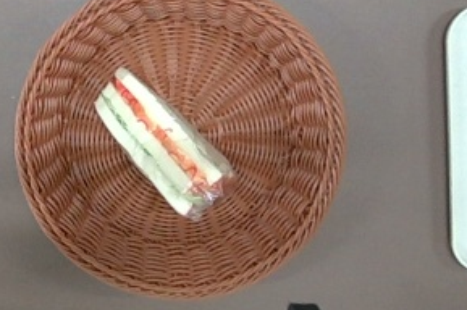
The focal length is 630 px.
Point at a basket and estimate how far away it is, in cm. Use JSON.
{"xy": [270, 79], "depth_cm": 59.0}
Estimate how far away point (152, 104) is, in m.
0.533
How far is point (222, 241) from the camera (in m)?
0.606
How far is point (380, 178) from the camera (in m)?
0.616
